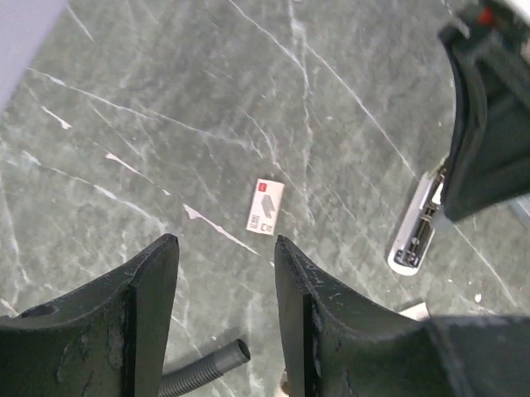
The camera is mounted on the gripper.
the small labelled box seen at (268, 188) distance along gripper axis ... 16.8cm
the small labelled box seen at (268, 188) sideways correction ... Right 3.2cm
